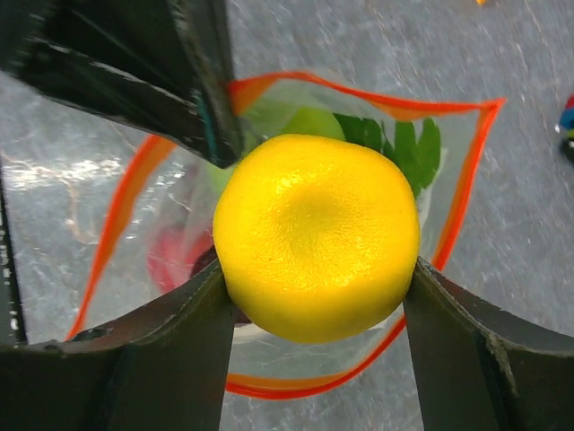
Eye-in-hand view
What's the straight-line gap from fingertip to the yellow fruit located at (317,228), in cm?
around 3.7 centimeters

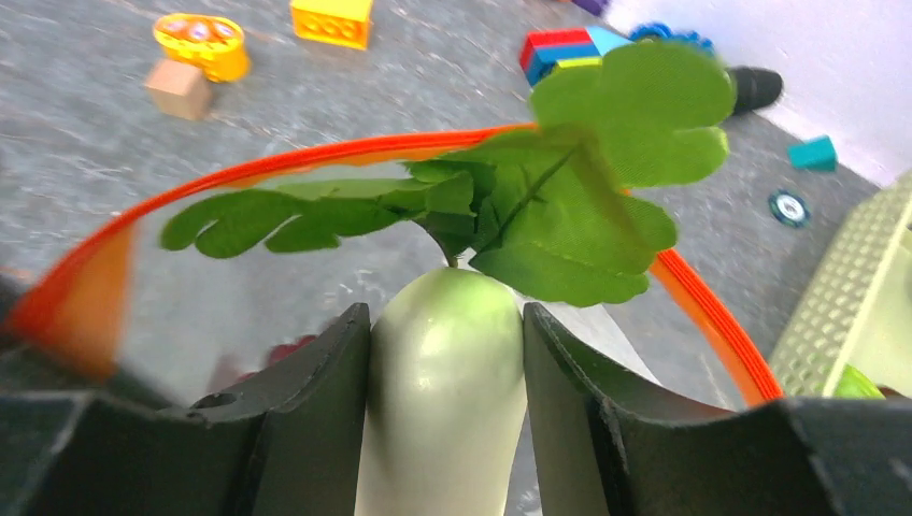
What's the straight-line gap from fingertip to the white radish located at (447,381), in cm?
around 3.2 centimeters

